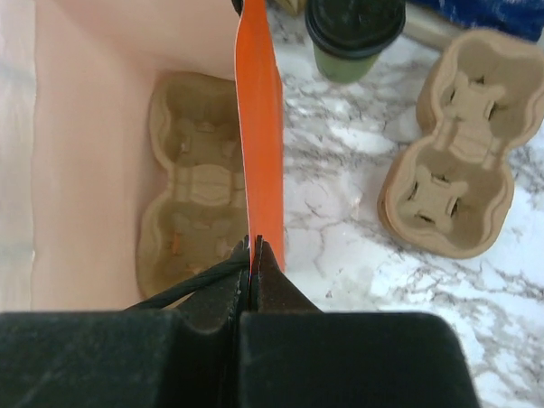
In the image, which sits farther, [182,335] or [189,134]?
[189,134]

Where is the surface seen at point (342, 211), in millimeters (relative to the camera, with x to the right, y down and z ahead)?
(83, 9, 416)

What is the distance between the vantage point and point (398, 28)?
0.308 m

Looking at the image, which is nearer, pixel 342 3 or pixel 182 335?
pixel 182 335

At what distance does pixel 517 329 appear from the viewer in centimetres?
39.1

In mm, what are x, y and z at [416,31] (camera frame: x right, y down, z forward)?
(164, -197, 400)

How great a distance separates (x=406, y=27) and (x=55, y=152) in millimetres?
382

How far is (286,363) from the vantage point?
3.1 centimetres

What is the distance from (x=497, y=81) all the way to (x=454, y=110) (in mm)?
48

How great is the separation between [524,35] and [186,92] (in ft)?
1.036

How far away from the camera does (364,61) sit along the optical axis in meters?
0.331

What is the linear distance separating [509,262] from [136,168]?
0.401 metres

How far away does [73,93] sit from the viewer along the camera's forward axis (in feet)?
0.725

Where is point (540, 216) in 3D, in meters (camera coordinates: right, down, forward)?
(0.301, 0.014, 0.395)

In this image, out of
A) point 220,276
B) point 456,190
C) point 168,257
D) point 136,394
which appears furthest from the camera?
point 456,190

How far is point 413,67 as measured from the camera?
0.418 m

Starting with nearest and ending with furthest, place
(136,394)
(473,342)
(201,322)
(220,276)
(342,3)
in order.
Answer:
(136,394)
(201,322)
(220,276)
(342,3)
(473,342)

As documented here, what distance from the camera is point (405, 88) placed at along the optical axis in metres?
0.417

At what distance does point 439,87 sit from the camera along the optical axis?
1.087 feet

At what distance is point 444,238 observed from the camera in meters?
0.323

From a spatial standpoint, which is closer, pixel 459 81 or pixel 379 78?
pixel 459 81

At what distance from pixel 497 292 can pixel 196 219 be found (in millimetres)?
349

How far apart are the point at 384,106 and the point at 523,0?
15.4 centimetres
